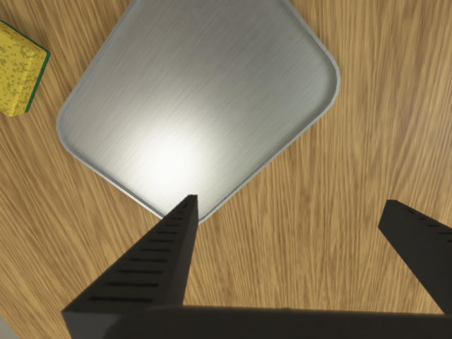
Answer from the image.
The sideways and vertical offset from the gripper's axis to the tray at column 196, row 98 is 7.2 centimetres left and 2.2 centimetres up.
The sideways and vertical offset from the gripper's axis to the surface at column 94, row 238 is 24.9 centimetres left and 19.8 centimetres down.
The sideways and vertical offset from the gripper's axis to the sponge is 25.8 centimetres left and 5.5 centimetres up.
The sideways and vertical offset from the gripper's axis to the surface at column 421, row 27 is 18.1 centimetres right and 9.9 centimetres up.
The sideways and vertical offset from the gripper's axis to the surface at column 47, row 79 is 25.1 centimetres left and 4.4 centimetres up.
The axial distance from the jaws to the tray is 20.9 centimetres.
Ignoring sideways offset, the sponge is ahead of the fingertips along the approach axis by 17.9 centimetres.
